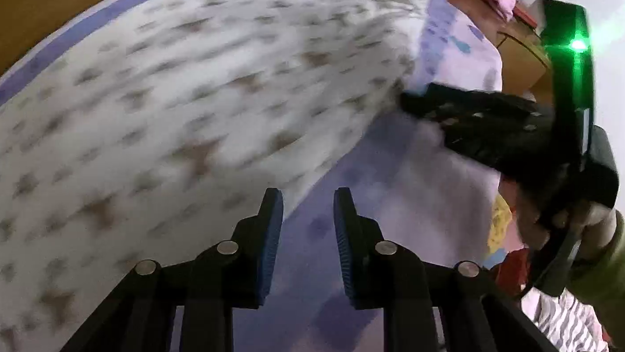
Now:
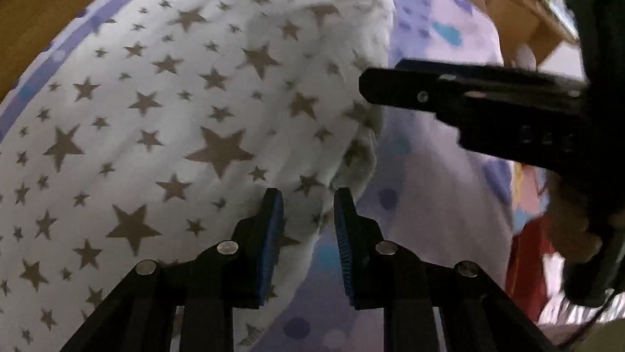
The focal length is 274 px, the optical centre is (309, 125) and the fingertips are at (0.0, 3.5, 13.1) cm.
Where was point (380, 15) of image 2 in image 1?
[417, 18]
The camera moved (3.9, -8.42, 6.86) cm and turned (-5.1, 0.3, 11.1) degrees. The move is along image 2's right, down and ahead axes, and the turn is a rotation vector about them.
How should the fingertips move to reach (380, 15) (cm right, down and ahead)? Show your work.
Match in image 1: (417, 18)
Lens distortion: too large to triangulate
Depth ≈ 21.2 cm
Right of the camera ≈ 6.0 cm
Down from the camera ≈ -9.3 cm
From the fingertips = (right, down, depth) - fingertips = (6.0, -9.3, 21.2) - (0.0, 3.5, 13.1) = (6.0, -12.8, 8.1) cm
Between the fingers? no
